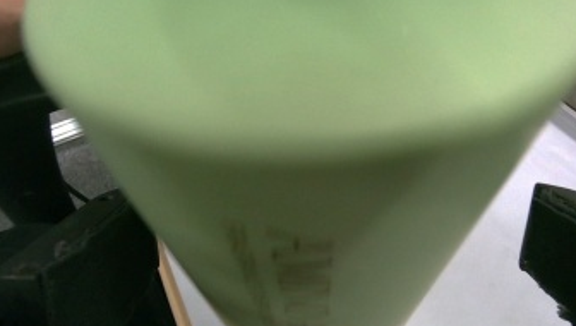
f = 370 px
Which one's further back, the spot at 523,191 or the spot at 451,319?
the spot at 523,191

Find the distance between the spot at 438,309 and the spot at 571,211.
around 0.139m

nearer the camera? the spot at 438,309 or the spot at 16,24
the spot at 438,309

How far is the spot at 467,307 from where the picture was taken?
around 0.192m

